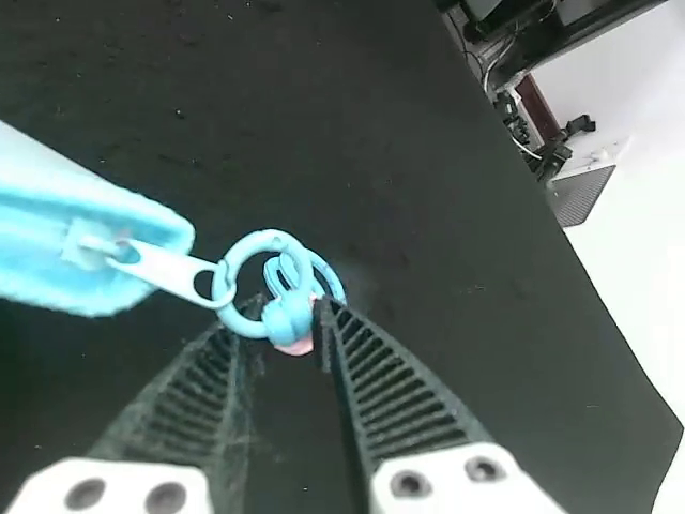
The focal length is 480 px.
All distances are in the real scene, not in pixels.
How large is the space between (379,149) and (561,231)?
0.234m

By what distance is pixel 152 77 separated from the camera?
0.304 meters

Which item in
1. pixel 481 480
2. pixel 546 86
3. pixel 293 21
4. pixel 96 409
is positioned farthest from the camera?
pixel 546 86

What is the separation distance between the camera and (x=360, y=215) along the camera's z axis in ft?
1.213

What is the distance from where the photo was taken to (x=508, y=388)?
0.419m

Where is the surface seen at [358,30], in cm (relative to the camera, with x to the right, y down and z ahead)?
(1.7, -18.4, 40.4)

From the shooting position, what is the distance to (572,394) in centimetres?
46.2

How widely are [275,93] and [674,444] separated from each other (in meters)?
0.571

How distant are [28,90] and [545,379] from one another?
45.2cm

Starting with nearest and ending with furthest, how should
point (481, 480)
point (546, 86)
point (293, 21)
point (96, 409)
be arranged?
point (481, 480) → point (96, 409) → point (293, 21) → point (546, 86)

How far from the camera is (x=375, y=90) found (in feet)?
1.318

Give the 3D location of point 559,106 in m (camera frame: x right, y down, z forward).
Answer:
(0.728, -0.476, 1.596)

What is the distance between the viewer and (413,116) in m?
0.420

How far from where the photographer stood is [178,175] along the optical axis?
0.990 feet

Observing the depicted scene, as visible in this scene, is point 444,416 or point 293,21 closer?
point 444,416

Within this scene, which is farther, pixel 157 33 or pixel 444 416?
pixel 157 33

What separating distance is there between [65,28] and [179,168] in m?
0.100

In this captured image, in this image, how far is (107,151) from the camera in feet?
0.926

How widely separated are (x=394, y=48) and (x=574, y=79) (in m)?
1.354

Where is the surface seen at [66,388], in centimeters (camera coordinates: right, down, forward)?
(-14.0, 7.1, 25.2)

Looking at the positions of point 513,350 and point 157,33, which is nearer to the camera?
point 157,33

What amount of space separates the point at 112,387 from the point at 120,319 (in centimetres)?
3.6

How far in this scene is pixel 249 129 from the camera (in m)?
0.334
